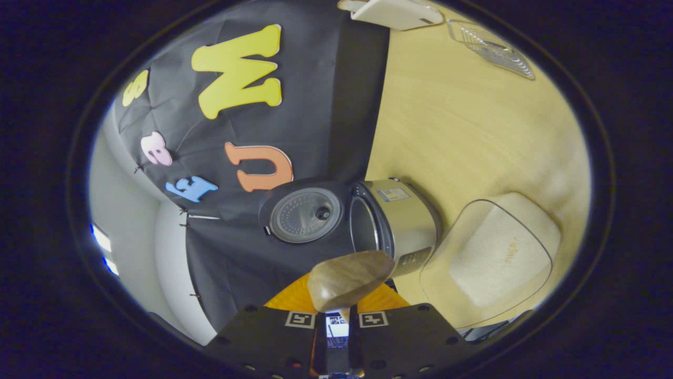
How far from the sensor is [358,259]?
0.311 ft

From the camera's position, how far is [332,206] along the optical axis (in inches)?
18.92

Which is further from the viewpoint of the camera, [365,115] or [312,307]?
[365,115]

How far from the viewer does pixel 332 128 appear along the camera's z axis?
0.553 metres

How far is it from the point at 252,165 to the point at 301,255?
1.873 ft

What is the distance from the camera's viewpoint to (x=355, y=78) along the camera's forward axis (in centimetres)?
40.4

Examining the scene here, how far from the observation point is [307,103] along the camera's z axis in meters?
0.460

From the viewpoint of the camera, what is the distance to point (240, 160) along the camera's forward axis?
0.587 metres

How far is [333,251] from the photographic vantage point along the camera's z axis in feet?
3.039

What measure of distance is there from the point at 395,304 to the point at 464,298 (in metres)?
0.358

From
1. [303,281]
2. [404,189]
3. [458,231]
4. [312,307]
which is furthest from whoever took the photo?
[404,189]

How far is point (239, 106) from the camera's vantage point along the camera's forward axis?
408 mm

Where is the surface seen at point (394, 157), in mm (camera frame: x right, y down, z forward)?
(191, -172, 505)

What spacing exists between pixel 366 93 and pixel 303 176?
17.42 inches

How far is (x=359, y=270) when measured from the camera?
89mm

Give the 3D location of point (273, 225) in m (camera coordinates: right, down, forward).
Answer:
(-0.148, 0.053, 0.403)

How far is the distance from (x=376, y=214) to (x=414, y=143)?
24.6 cm

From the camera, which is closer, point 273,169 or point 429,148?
point 429,148

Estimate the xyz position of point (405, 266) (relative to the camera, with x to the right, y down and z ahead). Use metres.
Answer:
(0.152, 0.145, 0.324)

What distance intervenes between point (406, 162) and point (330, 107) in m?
0.311

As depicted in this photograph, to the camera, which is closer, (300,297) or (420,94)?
(300,297)

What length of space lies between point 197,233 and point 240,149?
1.832 feet

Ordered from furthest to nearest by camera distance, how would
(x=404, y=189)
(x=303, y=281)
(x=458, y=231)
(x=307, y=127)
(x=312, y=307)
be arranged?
(x=307, y=127) > (x=404, y=189) > (x=458, y=231) > (x=303, y=281) > (x=312, y=307)
